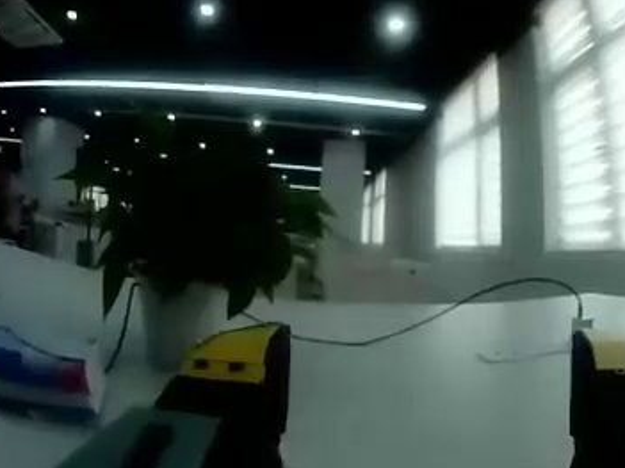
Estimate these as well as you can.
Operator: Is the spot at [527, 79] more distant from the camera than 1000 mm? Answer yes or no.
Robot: yes
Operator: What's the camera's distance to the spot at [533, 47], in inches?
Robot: 84.2 in
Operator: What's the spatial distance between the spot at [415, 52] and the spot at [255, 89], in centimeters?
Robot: 188.3 cm
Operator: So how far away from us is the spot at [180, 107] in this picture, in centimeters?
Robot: 467.2 cm
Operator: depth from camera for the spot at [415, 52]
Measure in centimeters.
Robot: 325.5 cm
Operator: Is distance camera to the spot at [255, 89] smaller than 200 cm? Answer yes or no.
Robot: no
